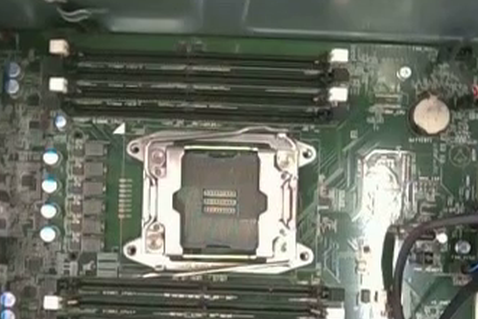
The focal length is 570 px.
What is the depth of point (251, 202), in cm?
31.6
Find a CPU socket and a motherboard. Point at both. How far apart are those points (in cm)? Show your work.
CPU socket: at (219, 193), depth ≈ 31.7 cm
Motherboard: at (164, 248), depth ≈ 31.3 cm
Difference in the image plane ≈ 4.3 cm
Depth difference = 31.7 − 31.3 = 0.4 cm
Straight-line distance = √(difference in the image plane² + depth difference²) = √(4.3² + 0.4²) = 4.3 cm
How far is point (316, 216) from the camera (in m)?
0.32
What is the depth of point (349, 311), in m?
0.32
